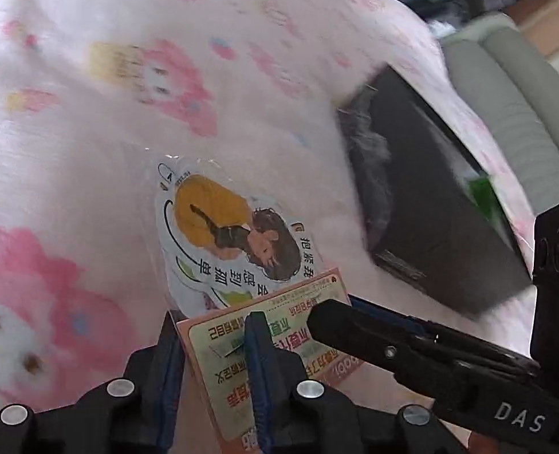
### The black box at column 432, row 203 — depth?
28.7 cm

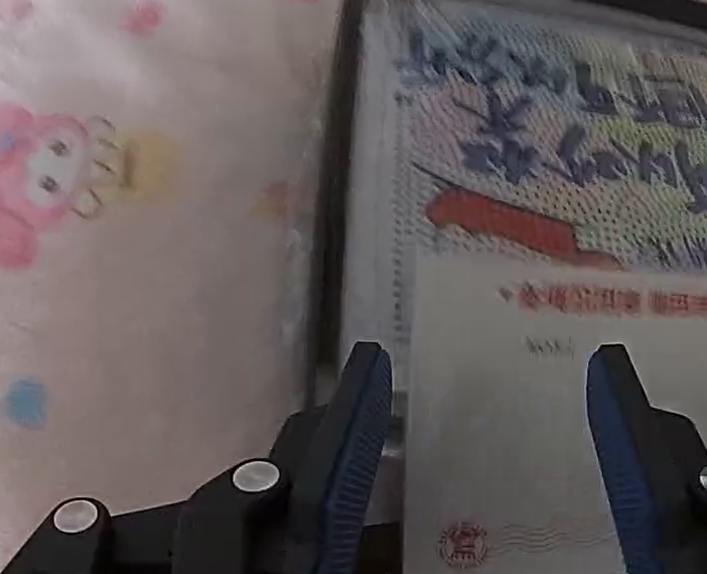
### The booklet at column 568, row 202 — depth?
18.6 cm

